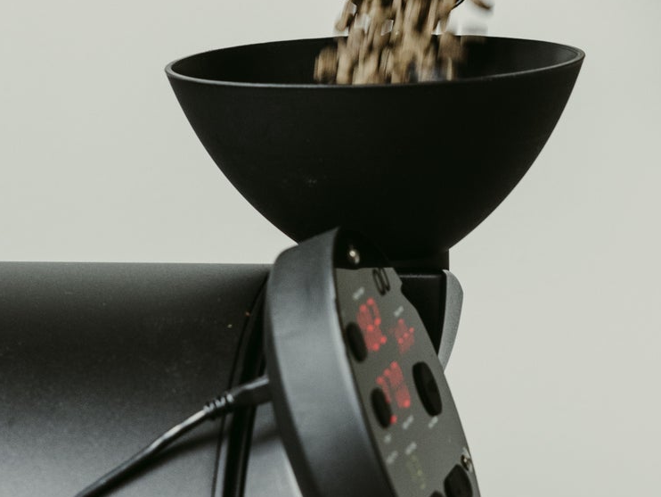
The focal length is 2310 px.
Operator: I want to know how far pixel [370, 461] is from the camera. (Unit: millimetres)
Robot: 684 millimetres
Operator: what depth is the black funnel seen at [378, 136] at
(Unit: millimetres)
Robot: 778 millimetres
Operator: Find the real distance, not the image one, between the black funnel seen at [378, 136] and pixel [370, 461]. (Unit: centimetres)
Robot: 13.2 centimetres
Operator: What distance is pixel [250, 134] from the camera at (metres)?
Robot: 0.788 metres
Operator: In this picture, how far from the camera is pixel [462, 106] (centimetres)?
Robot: 78.1 centimetres
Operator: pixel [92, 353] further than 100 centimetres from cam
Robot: nope
